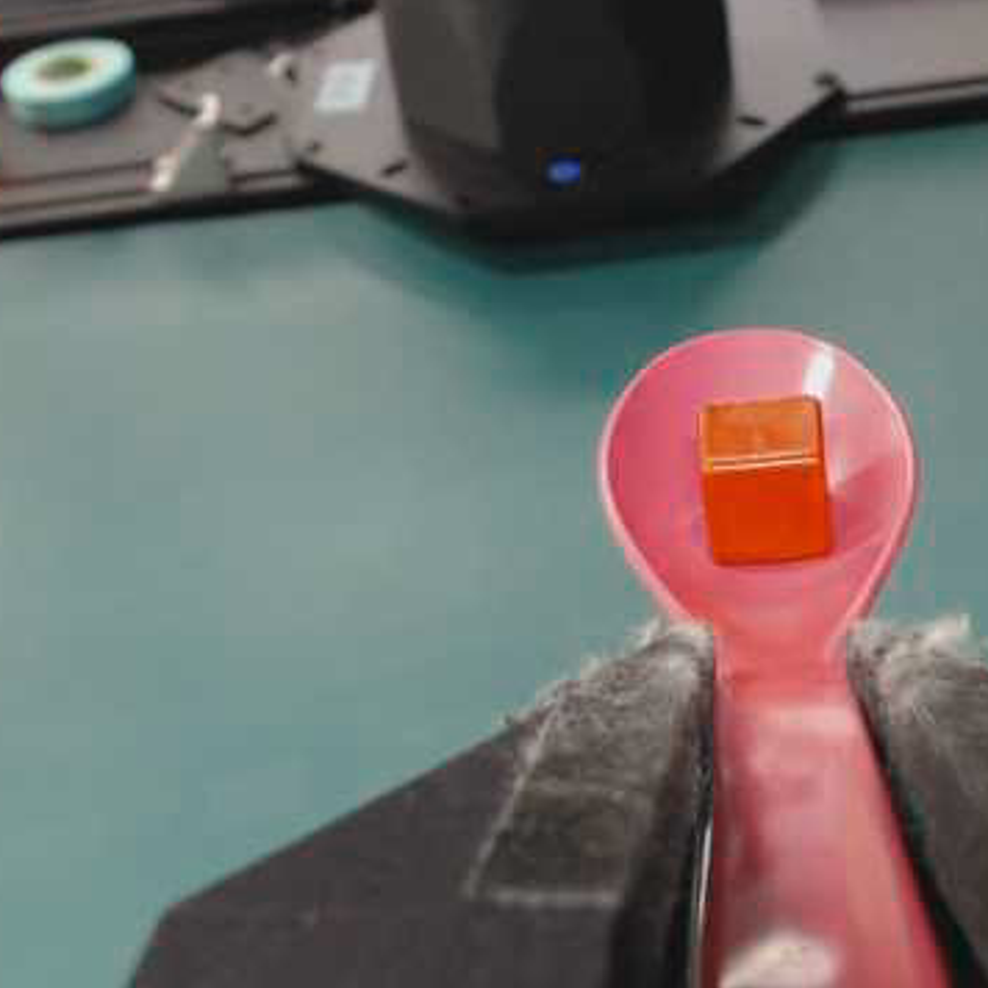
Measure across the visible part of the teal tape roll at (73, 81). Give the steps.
True size ≈ 5.2 cm
Edges: (1, 86), (134, 86)
Apparent size = 134 - 1 = 133 px
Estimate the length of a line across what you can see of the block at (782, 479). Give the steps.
True size ≈ 1.3 cm
Edges: (703, 487), (827, 476)
Apparent size = √((827 - 703)² + (487 - 476)²) = 124 px
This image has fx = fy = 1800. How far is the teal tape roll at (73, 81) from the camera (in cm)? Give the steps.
Depth = focal length · true size / apparent size = 1800 · 5.2 / 133 = 70.4 cm
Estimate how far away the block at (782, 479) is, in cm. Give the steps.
Depth = focal length · true size / apparent size = 1800 · 1.3 / 124 = 18.9 cm
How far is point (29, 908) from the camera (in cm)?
42.0
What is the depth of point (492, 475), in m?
0.530
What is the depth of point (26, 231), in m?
0.652
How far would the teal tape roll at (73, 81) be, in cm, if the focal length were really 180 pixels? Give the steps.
Depth = focal length · true size / apparent size = 180 · 5.2 / 133 = 7.0 cm
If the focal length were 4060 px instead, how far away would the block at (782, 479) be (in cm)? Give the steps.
Depth = focal length · true size / apparent size = 4060 · 1.3 / 124 = 42.6 cm
